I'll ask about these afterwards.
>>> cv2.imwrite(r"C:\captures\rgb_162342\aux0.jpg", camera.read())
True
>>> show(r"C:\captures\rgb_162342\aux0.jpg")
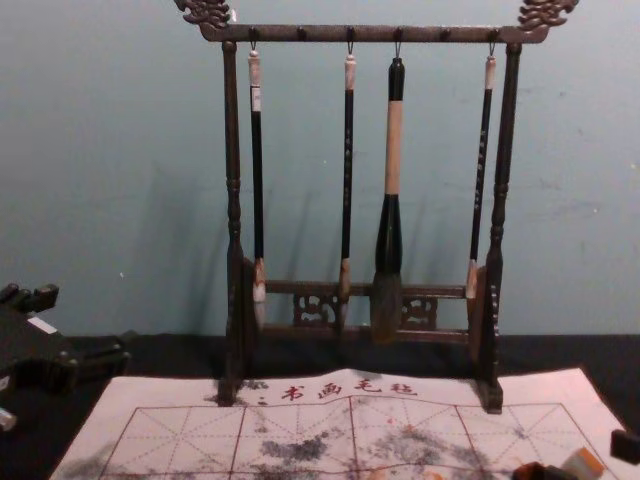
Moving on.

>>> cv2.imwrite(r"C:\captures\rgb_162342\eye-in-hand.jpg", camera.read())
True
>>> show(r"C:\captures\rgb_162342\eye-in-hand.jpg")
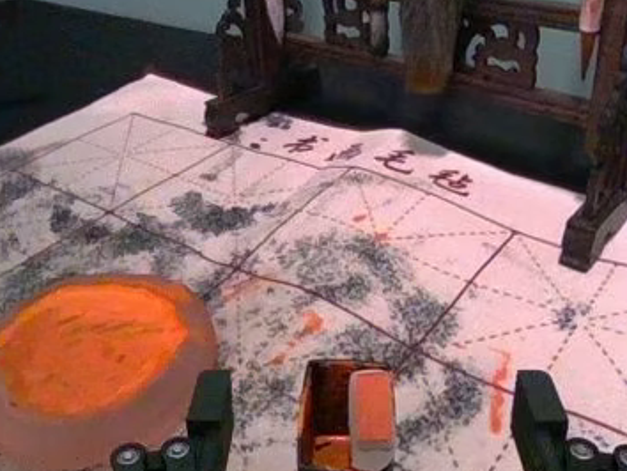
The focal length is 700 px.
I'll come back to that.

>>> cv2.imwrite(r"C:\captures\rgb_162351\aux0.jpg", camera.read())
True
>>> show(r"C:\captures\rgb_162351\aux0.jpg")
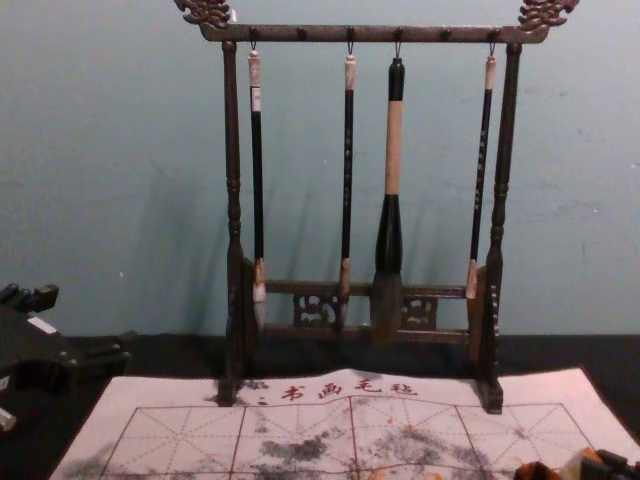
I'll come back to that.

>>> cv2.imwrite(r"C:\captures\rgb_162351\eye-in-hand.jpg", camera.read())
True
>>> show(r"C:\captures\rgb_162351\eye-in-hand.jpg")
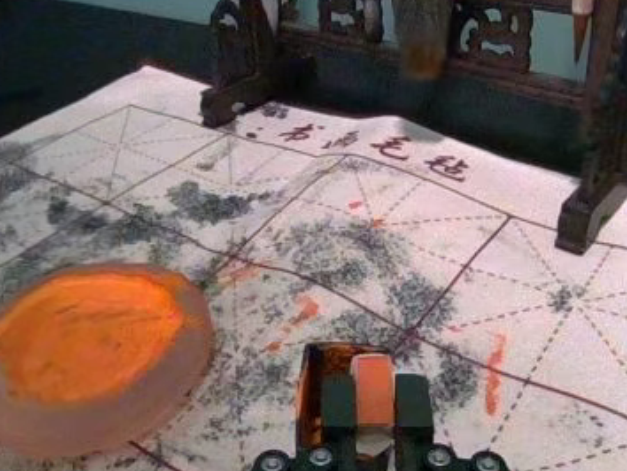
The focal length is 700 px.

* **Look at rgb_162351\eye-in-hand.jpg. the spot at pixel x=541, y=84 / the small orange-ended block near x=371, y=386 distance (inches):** 9.2
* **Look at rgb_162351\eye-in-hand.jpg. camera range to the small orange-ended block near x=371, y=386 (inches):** 6.2
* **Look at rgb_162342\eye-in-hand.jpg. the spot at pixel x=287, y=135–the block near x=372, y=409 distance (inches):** 11.6
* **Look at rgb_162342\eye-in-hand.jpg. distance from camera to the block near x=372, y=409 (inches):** 7.2
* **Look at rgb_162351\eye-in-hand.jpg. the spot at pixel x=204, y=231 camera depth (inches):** 14.3
